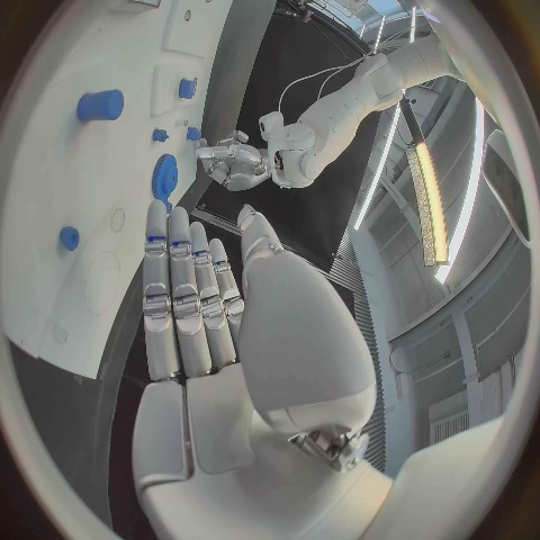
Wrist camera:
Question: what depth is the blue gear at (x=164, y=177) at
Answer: Roughly 189 millimeters.

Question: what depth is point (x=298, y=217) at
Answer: Roughly 1198 millimeters.

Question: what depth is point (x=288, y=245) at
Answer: Roughly 1267 millimeters.

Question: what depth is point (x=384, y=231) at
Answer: Roughly 2450 millimeters.

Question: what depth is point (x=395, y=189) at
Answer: Roughly 1937 millimeters.

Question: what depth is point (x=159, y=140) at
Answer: Roughly 146 millimeters.

